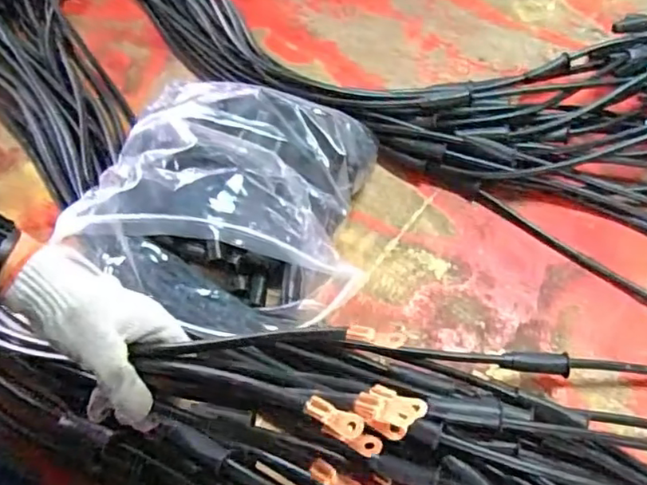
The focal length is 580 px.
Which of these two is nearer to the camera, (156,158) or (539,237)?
(156,158)

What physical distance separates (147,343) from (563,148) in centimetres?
51.7

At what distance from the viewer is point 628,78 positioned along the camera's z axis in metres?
0.71

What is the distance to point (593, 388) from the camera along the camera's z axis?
0.56m

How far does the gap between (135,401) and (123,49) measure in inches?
23.50

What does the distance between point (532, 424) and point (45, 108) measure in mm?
683

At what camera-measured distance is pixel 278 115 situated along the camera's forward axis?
0.63 metres

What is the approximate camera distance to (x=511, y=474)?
48.6 cm

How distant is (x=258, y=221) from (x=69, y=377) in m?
0.24

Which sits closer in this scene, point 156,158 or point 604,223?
point 156,158

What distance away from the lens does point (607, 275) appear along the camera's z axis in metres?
0.62

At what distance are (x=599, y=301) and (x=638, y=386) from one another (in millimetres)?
93

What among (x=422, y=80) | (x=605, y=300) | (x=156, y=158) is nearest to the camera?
(x=156, y=158)

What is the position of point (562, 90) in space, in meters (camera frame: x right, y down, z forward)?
(0.298, -0.190, 0.714)

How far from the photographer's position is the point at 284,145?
1.952 ft

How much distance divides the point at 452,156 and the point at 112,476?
47.5 centimetres

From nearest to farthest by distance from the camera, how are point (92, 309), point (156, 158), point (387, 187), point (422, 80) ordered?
point (92, 309)
point (156, 158)
point (387, 187)
point (422, 80)

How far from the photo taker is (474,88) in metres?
0.73

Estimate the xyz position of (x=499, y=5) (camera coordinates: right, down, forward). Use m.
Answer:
(0.267, -0.360, 0.876)

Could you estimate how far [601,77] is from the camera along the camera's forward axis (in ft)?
2.42

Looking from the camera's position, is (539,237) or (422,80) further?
(422,80)

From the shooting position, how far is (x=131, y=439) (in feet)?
1.64

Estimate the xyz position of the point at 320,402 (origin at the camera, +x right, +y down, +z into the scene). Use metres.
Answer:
(-0.002, 0.095, 0.347)
